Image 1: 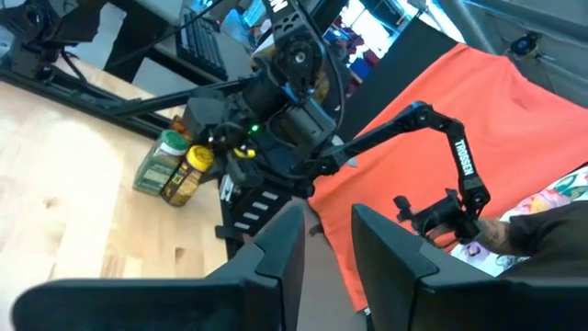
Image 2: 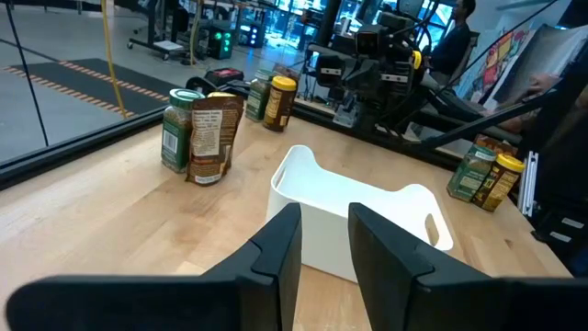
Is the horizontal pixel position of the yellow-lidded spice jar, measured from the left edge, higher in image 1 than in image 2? No
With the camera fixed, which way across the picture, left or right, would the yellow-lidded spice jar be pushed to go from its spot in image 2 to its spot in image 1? Left
